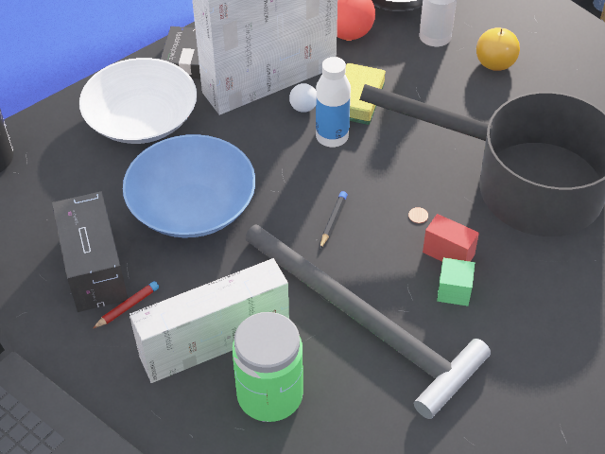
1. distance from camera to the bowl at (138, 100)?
About 1.50 meters from the camera.
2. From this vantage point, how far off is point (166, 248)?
It's about 1.33 meters away.
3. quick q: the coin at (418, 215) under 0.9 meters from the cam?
No.
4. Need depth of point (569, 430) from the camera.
I'd say 1.17 meters.
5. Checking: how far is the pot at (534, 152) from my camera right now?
1.43 meters from the camera.
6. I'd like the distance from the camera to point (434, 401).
Around 1.17 meters.
